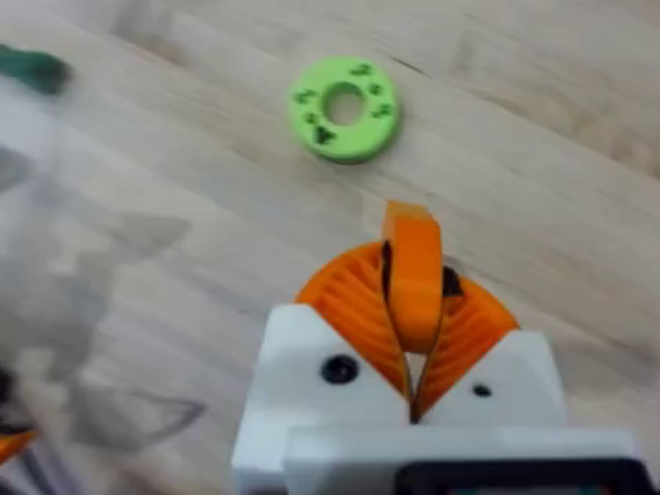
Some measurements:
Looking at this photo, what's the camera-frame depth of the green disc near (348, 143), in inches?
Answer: 16 inches.
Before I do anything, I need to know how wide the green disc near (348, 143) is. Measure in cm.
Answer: 9 centimeters.
